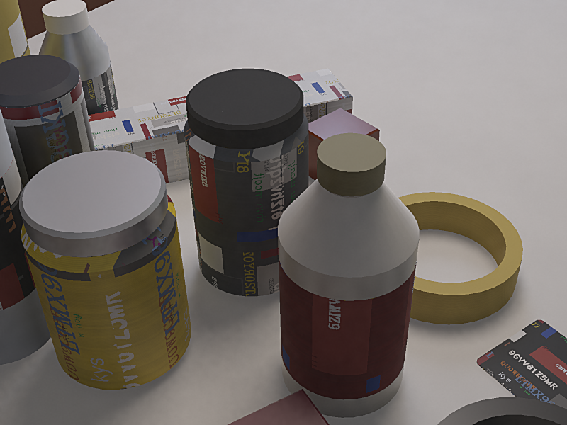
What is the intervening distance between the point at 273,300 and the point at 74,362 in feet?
0.406

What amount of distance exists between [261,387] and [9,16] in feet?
0.914

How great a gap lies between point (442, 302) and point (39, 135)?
0.239 metres

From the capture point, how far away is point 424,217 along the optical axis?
51.1 centimetres

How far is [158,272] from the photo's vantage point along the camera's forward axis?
37.9 centimetres

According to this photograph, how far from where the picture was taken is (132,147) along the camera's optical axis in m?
0.535

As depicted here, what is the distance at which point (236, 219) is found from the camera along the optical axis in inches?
16.81

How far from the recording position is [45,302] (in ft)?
1.267

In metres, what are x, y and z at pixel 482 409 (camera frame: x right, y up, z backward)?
(0.088, -0.088, -0.346)

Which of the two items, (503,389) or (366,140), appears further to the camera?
(503,389)

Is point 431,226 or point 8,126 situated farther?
point 431,226

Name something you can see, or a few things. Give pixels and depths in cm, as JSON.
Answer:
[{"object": "jar", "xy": [107, 267], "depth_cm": 35.9}]

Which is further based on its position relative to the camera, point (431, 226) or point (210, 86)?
point (431, 226)

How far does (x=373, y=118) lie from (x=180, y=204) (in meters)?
0.181

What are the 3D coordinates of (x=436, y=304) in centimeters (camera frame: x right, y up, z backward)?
(8.7, -5.3, -44.2)

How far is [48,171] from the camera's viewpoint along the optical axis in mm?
387

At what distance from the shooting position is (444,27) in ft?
2.470

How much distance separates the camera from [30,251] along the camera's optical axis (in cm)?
36.8
